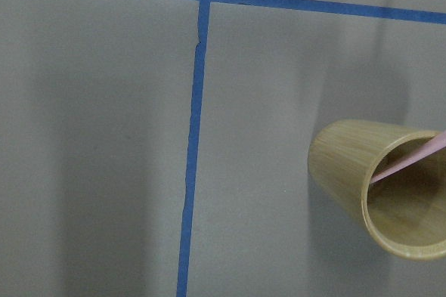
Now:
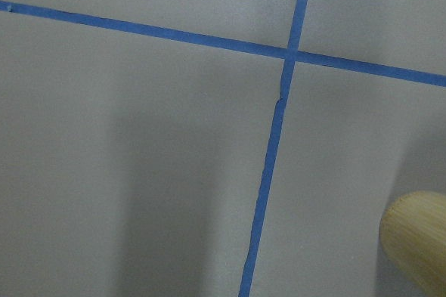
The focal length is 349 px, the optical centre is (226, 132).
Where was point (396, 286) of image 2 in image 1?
[327, 212]
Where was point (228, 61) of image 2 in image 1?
[141, 7]
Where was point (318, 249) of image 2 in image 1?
[252, 187]
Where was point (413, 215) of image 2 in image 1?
[331, 140]
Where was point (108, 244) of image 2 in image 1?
[42, 210]
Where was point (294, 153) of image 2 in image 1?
[219, 97]
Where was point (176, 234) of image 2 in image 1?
[111, 191]
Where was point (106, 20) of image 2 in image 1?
out of view
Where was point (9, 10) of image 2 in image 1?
out of view
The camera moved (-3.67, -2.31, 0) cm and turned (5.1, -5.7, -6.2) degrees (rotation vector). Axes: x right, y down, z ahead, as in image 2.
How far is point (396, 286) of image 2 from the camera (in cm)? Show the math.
Same point in image 1: (327, 212)
Lens distortion: small
Without the rotation = (327, 212) rotated by (-5.1, 5.7, 6.2) degrees = (357, 262)
Parallax in x = 357 − 396 = -39 px
Pixels from centre = 357 − 226 = 131 px
Depth = (focal length × move right − pixels from centre × move ahead) ÷ parallax = (349 × (-3.67) − 131 × 0) ÷ (-39) = (-1280.83 − 0) ÷ (-39) = -1280.83 ÷ (-39) = 32.8 cm
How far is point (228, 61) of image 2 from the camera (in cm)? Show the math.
Same point in image 1: (141, 7)
Lens distortion: small
Without the rotation = (141, 7) rotated by (-5.1, 5.7, 6.2) degrees = (190, 37)
Parallax in x = 190 − 228 = -38 px
Pixels from centre = 190 − 226 = -36 px
Depth = (focal length × move right − pixels from centre × move ahead) ÷ parallax = (349 × (-3.67) − (-36) × 0) ÷ (-38) = (-1280.83 − 0) ÷ (-38) = -1280.83 ÷ (-38) = 33.7 cm
